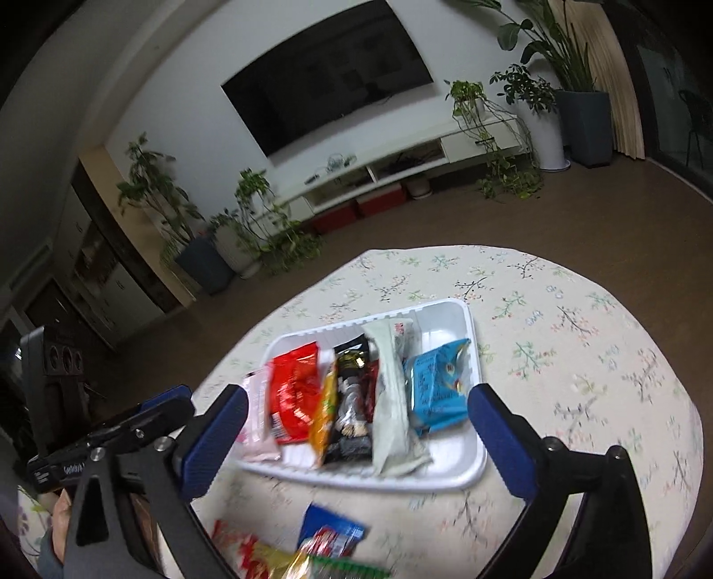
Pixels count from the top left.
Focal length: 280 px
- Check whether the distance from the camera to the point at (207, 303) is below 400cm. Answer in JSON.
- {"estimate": true}
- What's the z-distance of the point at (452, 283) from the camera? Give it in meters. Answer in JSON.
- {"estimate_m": 0.358}
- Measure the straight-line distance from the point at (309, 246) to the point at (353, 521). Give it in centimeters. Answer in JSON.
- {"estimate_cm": 195.1}
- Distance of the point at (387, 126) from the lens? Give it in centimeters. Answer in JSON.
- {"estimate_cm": 162.1}
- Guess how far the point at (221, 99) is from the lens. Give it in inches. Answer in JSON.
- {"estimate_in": 57.4}
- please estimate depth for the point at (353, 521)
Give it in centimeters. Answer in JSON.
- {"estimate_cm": 18.9}
